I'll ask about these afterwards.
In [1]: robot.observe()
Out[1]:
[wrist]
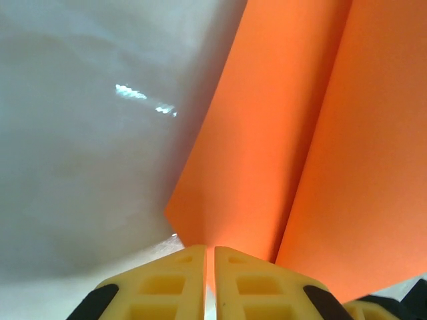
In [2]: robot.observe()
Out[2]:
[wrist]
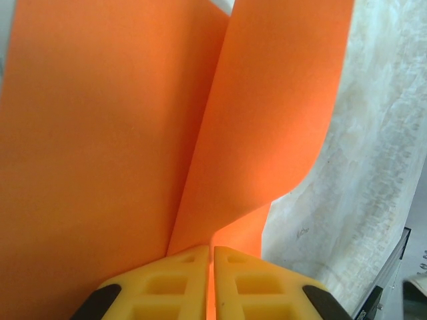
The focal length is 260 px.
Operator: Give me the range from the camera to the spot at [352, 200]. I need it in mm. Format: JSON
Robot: {"answer_mm": 206}
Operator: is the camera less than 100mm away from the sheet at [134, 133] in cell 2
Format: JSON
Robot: {"answer": true}
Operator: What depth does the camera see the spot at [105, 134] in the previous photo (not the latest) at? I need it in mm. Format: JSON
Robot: {"answer_mm": 77}
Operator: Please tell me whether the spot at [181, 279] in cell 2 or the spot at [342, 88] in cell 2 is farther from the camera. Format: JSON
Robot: {"answer": "spot at [342, 88] in cell 2"}
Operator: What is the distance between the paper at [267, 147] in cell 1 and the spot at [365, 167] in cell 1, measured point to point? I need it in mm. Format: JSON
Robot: {"answer_mm": 36}
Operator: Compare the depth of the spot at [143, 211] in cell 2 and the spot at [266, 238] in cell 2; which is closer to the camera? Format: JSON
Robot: {"answer": "spot at [143, 211] in cell 2"}
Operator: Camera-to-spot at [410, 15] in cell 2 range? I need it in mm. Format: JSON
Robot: {"answer_mm": 184}
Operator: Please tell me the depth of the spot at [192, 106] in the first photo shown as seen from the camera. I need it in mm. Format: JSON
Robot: {"answer_mm": 86}
